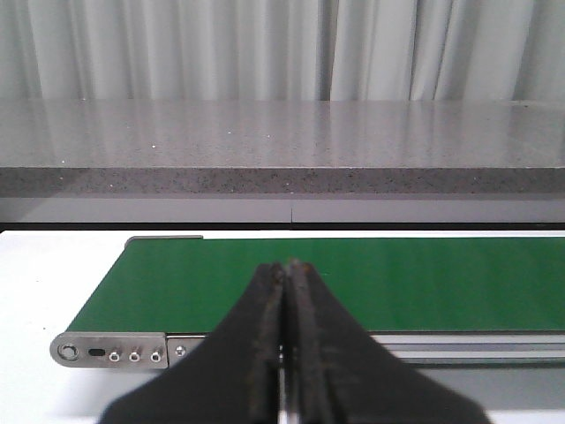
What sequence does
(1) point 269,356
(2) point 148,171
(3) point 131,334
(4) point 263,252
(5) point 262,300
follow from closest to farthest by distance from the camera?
(1) point 269,356
(5) point 262,300
(3) point 131,334
(4) point 263,252
(2) point 148,171

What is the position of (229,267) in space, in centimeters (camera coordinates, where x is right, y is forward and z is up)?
(-4.9, 39.8, -6.9)

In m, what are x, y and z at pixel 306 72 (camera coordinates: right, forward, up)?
(0.055, 1.006, 0.277)

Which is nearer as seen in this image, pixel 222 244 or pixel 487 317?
pixel 487 317

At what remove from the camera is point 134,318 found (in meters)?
0.325

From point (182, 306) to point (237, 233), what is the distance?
27.7 centimetres

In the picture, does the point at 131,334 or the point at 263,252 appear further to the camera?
the point at 263,252

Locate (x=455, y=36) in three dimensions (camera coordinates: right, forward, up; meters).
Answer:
(0.381, 0.967, 0.345)

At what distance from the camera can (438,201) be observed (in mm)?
611

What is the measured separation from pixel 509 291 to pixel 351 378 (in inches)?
13.49

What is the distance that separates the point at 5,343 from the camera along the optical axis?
1.314ft

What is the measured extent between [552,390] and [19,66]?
3.762 feet

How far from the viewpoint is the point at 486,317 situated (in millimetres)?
323

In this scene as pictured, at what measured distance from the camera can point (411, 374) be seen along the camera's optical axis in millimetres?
67

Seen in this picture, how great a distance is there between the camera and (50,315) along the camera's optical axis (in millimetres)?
439

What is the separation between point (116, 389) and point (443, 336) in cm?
25.5

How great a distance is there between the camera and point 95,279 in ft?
1.650

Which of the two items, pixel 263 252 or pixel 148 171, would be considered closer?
pixel 263 252

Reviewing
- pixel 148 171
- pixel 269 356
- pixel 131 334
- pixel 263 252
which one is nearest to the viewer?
pixel 269 356

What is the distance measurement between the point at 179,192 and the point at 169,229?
0.209ft

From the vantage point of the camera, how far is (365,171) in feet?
1.922

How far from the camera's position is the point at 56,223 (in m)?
0.634

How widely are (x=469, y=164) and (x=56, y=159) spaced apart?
0.573 metres
